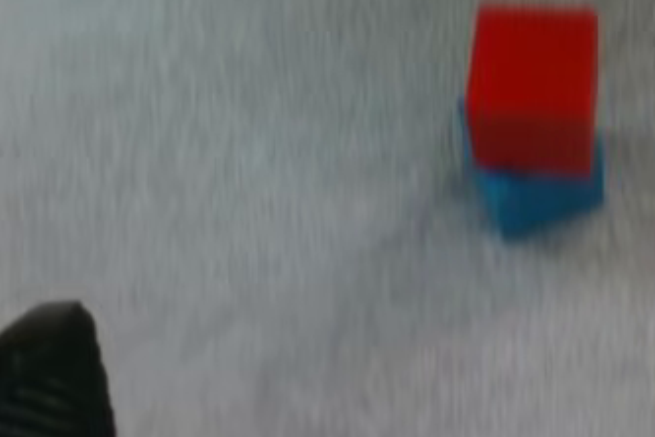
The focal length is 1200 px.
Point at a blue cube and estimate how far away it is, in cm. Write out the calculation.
Position in the image: (526, 205)
Edges: (471, 167), (600, 202)
Size in pixels = sqrt((600 - 471)^2 + (202 - 167)^2) = 134 px
Real size: about 4.3 cm
Depth = focal length * real size / size in pixels = 1200 * 4.3 / 134 = 38.5 cm
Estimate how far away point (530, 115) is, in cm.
32.8
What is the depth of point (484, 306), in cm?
36.4
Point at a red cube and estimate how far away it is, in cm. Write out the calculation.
Position in the image: (534, 54)
Edges: (528, 172), (535, 7)
Size in pixels = sqrt((535 - 528)^2 + (172 - 7)^2) = 165 px
Real size: about 4.9 cm
Depth = focal length * real size / size in pixels = 1200 * 4.9 / 165 = 35.6 cm
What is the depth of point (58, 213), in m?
0.392
